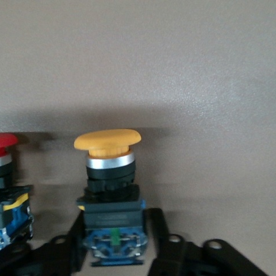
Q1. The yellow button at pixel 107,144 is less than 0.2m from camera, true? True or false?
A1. true

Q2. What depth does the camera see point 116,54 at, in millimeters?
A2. 146mm

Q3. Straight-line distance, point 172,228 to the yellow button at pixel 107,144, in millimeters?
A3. 80mm

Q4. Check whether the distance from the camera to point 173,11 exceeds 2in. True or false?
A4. true

